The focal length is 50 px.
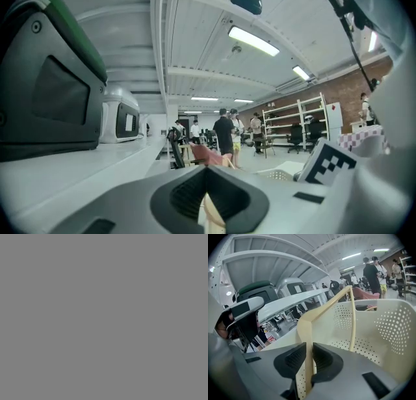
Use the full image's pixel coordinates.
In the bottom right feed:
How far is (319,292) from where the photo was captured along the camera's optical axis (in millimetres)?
528

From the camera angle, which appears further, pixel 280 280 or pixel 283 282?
pixel 280 280

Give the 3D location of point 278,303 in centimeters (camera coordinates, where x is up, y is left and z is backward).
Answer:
(6.3, 15.1, -20.9)

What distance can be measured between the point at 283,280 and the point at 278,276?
24.8 cm

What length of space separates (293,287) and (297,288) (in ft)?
0.15

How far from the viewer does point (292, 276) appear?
672 millimetres

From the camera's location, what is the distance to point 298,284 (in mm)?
509

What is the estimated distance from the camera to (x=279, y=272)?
44.3 centimetres

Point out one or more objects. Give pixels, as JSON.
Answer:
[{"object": "hanger", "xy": [322, 309]}]

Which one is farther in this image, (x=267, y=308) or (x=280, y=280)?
(x=280, y=280)

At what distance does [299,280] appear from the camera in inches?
20.46

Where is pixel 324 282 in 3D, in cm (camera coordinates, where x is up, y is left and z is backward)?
(324.2, -120.2, -441.2)

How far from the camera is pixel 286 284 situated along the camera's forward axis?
40.8 centimetres

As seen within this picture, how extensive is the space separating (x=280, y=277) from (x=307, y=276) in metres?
0.55

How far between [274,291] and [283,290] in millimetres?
130

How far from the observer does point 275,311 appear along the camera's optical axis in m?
0.20

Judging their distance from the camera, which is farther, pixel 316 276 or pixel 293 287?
pixel 316 276

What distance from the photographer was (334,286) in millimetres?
813
